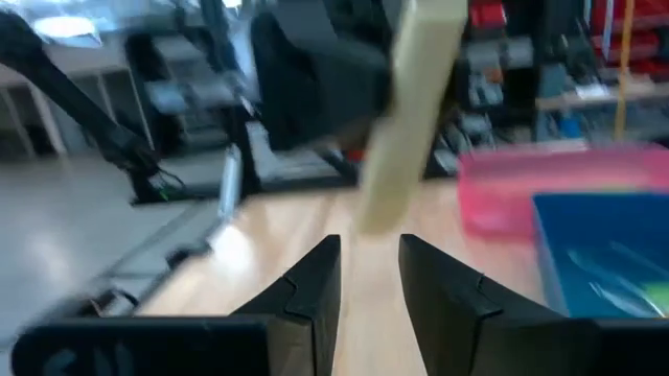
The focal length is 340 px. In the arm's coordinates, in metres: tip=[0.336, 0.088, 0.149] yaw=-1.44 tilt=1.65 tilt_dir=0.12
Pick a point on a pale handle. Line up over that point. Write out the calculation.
Pale handle: pixel (410, 116)
Going straight down, the gripper lands at: (368, 247)
Offset right in the picture ~ 0.017 m
Offset up in the picture ~ 0.001 m
Picture right, in the arm's axes = (cos(yaw), sin(yaw)) = (cos(-1.44), sin(-1.44)) = (0.130, -0.991)
Picture up, in the arm's axes = (-sin(yaw), cos(yaw)) = (0.991, 0.130)
Move = offset right * picture right + offset up * picture up = 0.017 * (0.130, -0.991) + 0.001 * (0.991, 0.130) = (0.003, -0.017) m
Target = tip + move = (0.336, 0.088) + (0.003, -0.017) = (0.339, 0.071) m
Length of the move = sqrt(0.003**2 + (-0.017)**2) = 0.017 m
Lined up before the move (within 0.02 m)? 0.017 < 0.02, so yes
